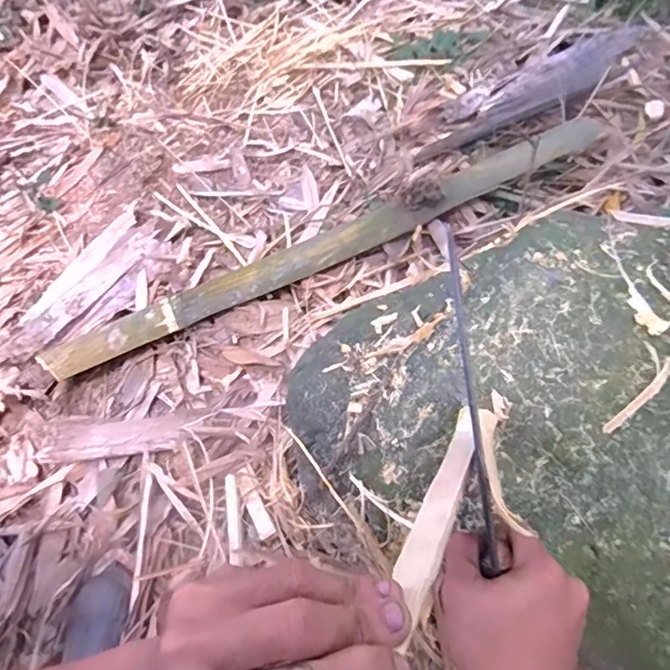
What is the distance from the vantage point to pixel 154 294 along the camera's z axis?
92.6cm

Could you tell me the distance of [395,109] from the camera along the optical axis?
1.127 meters

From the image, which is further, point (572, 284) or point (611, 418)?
point (572, 284)

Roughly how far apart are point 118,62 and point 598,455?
1426mm

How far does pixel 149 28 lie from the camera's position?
1.346 m

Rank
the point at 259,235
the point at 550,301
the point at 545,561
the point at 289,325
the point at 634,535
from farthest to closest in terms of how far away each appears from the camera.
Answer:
the point at 259,235 > the point at 289,325 > the point at 550,301 > the point at 634,535 > the point at 545,561

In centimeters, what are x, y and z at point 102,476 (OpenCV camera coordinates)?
(-32.9, 20.0, 71.6)

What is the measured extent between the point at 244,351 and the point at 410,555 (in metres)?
0.601

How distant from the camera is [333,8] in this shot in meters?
1.336

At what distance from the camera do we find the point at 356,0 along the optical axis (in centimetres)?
134.9

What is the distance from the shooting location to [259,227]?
99.4 centimetres

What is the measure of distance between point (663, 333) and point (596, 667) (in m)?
0.274

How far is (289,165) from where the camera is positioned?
3.621 ft

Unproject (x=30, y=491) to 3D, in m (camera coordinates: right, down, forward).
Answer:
(-0.446, 0.229, 0.743)

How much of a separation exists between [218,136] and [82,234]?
375 mm

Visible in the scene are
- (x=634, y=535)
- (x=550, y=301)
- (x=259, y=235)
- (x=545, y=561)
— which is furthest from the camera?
(x=259, y=235)

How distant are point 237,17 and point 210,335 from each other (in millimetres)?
999

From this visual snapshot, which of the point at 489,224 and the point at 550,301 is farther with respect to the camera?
the point at 489,224

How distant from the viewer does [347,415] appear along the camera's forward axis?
489 millimetres

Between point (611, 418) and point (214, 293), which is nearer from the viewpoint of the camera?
point (611, 418)

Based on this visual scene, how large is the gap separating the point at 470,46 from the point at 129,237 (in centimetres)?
85.8

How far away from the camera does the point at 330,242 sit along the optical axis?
872 millimetres

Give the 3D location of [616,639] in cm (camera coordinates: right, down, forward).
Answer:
(21.4, 23.1, 38.4)
